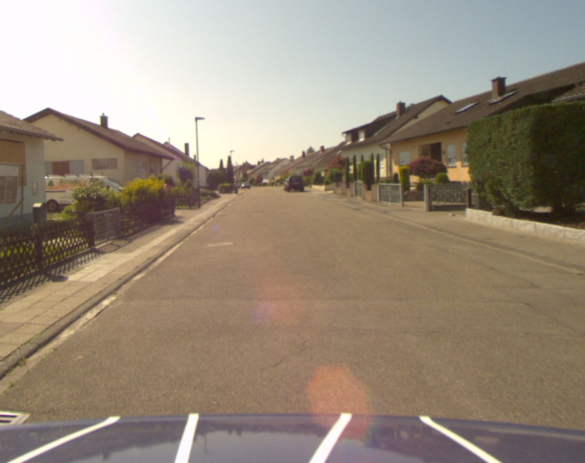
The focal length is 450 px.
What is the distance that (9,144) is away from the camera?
15429 millimetres

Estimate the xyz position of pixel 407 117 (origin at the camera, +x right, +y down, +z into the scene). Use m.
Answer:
(10.91, -11.77, 48.87)

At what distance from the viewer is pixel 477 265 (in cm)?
930

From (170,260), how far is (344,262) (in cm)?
370

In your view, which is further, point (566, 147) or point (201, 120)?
point (201, 120)

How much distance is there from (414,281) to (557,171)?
19.8ft

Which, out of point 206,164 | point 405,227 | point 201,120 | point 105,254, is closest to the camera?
point 105,254

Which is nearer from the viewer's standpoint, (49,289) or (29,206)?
(49,289)

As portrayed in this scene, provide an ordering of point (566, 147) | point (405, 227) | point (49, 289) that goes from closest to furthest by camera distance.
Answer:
point (49, 289), point (566, 147), point (405, 227)

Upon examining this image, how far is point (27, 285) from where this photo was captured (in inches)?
268

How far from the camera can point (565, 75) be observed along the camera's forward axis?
27369 millimetres

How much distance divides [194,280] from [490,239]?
25.8 feet

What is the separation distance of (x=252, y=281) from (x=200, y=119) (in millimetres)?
18712

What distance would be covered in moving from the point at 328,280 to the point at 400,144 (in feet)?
99.6

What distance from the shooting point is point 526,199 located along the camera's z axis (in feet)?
40.3

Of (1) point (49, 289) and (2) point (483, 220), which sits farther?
(2) point (483, 220)

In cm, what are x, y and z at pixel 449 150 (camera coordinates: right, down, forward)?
(910, -512, 3033)

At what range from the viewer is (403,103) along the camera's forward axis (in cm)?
5175

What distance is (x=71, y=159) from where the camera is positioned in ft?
88.5

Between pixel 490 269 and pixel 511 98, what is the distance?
901 inches

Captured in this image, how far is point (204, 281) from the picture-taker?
25.0 ft

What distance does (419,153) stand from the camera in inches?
1331

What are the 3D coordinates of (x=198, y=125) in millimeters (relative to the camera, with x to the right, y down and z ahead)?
(-5457, -5909, 24423)
